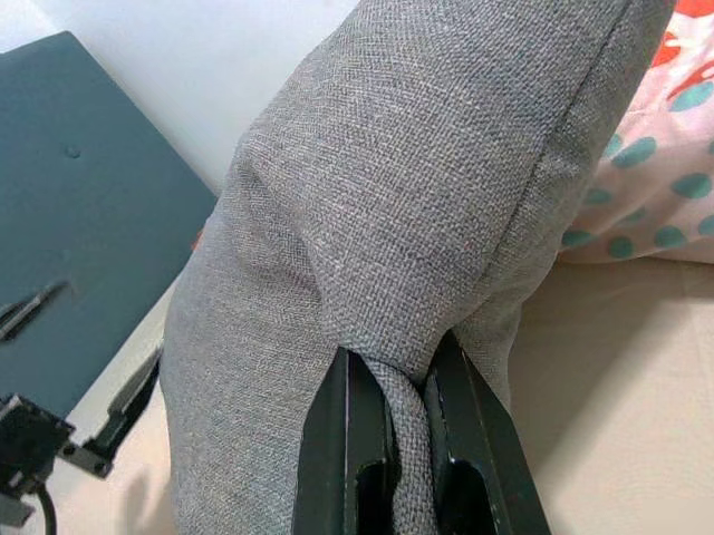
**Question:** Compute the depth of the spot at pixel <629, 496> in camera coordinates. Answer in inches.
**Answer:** Approximately 6.6 inches.

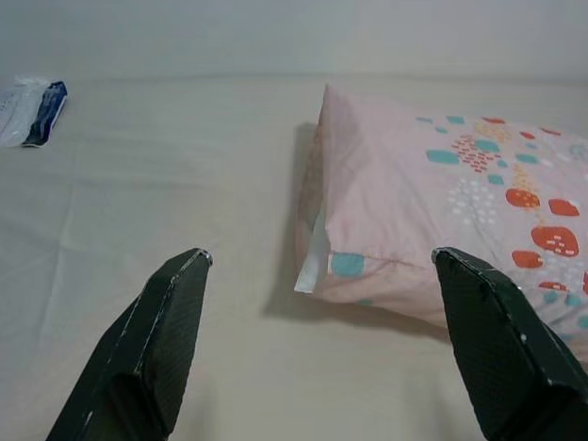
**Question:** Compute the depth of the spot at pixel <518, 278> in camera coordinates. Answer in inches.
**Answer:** Approximately 14.3 inches.

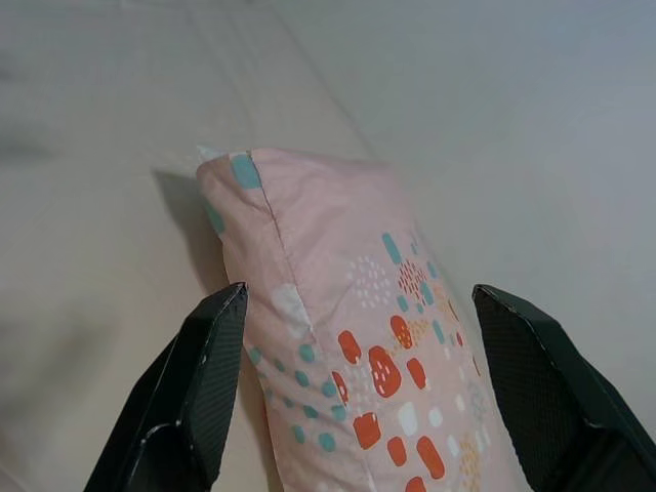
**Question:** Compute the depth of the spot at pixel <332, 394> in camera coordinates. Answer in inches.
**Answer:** Approximately 14.0 inches.

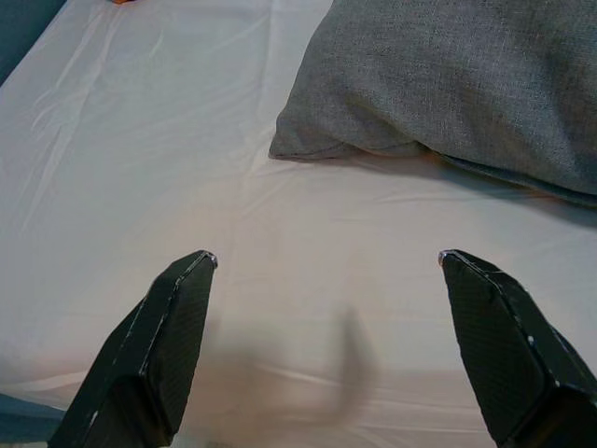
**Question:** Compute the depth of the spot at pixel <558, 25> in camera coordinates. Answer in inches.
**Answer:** Approximately 6.0 inches.

